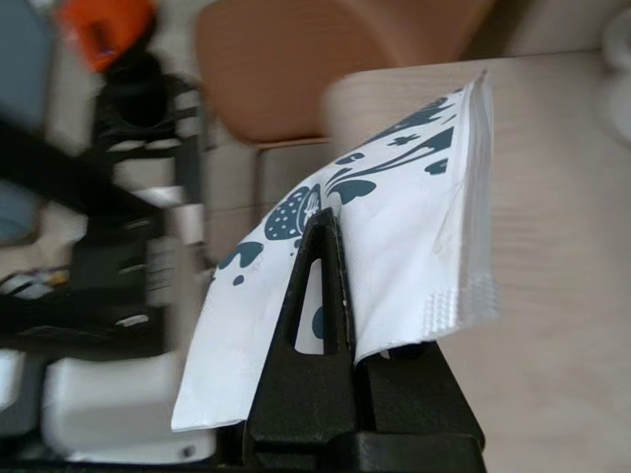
### Depth estimate for pixel <75, 274>, please. (in inches) A rough figure will do.
~9 inches

### what is distance between pixel <266, 188> and pixel <75, 274>
(in inches) A rough figure will do.
~41 inches

### Pixel <266, 188> and pixel <579, 90>: which is further from the camera?
pixel <266, 188>

